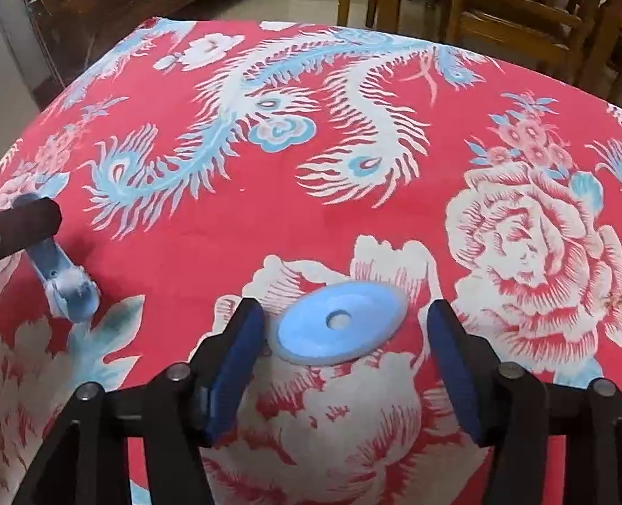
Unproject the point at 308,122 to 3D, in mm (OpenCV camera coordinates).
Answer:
(-3, -77, 189)

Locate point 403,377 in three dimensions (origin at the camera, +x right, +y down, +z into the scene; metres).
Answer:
(0.033, 0.047, 0.114)

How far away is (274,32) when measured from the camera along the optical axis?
0.874 ft

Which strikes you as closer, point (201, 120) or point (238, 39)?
point (201, 120)

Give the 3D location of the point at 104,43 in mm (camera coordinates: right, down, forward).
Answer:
(-943, -862, 1046)

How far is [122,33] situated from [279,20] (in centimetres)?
89.7

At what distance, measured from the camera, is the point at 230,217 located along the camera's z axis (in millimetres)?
157

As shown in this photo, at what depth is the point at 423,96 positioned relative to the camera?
198 millimetres

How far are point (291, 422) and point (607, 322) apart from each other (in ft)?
0.485

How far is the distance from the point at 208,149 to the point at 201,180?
0.025 m

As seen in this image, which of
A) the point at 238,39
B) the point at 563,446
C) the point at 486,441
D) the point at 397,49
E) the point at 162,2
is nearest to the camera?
the point at 486,441

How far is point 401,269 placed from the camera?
0.137 meters

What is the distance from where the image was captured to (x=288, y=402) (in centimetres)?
11.4

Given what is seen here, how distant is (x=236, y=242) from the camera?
150 mm

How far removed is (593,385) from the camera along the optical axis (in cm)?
5.8

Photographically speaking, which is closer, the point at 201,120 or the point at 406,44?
the point at 201,120

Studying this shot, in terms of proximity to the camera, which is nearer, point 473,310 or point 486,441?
point 486,441

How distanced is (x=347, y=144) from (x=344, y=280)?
82 millimetres

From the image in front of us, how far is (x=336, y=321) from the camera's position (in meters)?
0.125

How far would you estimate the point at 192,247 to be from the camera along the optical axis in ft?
0.493

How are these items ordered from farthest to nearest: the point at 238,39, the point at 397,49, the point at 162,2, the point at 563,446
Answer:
the point at 162,2, the point at 238,39, the point at 397,49, the point at 563,446

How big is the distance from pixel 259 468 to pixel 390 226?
4.54 inches

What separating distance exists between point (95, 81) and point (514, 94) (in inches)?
15.36
